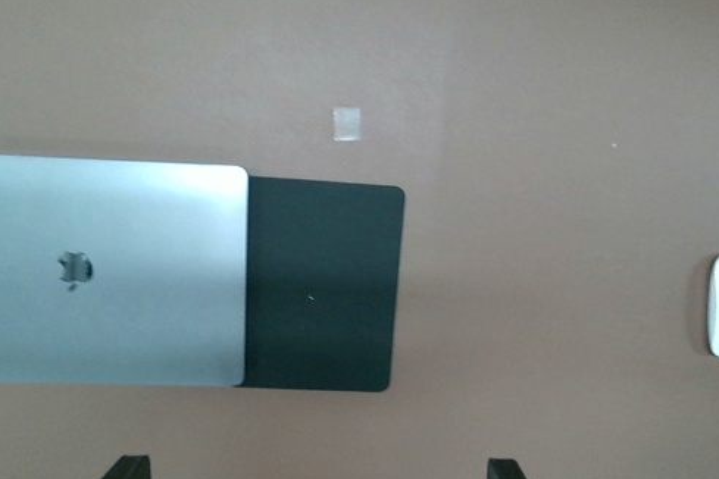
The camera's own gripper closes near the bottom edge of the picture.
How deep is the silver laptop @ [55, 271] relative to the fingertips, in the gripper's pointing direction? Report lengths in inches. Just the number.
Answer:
14.0
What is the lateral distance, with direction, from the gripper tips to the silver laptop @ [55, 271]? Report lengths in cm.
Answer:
26.5 left
